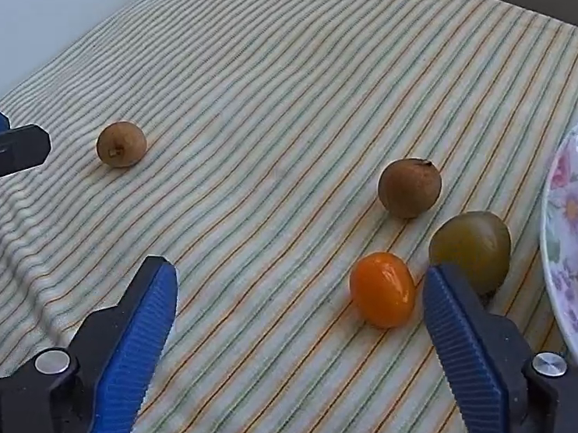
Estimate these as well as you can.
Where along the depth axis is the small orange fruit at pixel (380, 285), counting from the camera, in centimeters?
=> About 16.4 cm.
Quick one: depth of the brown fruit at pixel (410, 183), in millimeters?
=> About 191 mm from the camera.
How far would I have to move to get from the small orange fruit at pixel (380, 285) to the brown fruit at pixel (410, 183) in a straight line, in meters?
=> The distance is about 0.047 m.
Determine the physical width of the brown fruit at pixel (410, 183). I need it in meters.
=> My estimate is 0.027 m.
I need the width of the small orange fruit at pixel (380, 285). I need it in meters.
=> Roughly 0.024 m.
